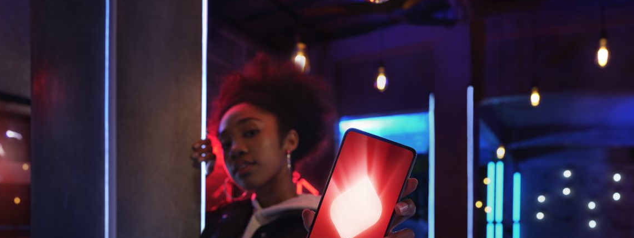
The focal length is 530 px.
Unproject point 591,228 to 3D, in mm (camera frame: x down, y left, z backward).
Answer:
(2361, -5918, -10803)

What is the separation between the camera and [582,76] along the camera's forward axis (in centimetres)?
604

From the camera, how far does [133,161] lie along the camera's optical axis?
4.21 feet

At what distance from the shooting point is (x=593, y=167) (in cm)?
1092

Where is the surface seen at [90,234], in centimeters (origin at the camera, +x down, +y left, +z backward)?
(27, 51, -127)

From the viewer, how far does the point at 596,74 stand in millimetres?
5973

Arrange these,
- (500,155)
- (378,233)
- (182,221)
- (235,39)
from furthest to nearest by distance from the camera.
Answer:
(500,155)
(235,39)
(182,221)
(378,233)

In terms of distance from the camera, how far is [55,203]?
4.42ft

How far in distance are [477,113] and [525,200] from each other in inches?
231

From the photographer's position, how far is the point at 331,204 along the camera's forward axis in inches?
41.1

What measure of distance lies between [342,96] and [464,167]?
218cm

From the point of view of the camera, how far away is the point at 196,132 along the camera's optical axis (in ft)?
4.65

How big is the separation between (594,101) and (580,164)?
487cm

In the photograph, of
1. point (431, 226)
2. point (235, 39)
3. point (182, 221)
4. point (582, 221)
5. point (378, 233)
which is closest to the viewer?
point (378, 233)

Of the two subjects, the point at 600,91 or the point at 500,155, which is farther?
the point at 500,155

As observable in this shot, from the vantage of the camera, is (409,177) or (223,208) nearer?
(409,177)

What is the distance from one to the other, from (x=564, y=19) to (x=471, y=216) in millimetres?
2743

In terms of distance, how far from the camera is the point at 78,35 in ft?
4.40

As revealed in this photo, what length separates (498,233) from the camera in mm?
9913

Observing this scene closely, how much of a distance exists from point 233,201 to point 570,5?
19.1 feet

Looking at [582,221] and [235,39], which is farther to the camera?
[582,221]

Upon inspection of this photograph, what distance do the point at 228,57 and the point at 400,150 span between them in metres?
5.81

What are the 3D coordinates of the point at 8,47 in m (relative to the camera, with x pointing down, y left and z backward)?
(-0.46, 2.02, -3.81)
